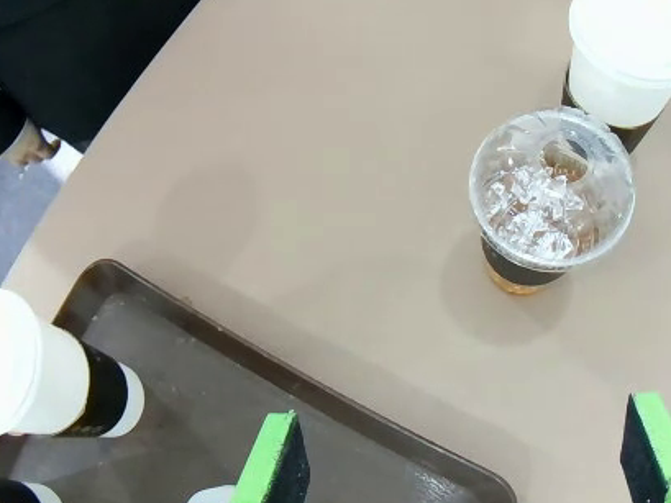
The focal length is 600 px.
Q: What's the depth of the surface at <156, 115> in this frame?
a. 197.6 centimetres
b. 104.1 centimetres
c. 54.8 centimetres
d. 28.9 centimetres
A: c
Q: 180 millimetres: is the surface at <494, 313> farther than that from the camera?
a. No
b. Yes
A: b
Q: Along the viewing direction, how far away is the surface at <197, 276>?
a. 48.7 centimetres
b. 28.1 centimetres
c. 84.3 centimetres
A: a
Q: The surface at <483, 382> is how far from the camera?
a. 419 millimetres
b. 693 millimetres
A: a
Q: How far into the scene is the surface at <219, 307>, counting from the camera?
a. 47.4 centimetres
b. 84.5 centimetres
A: a
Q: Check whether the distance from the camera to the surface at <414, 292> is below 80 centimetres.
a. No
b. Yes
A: b
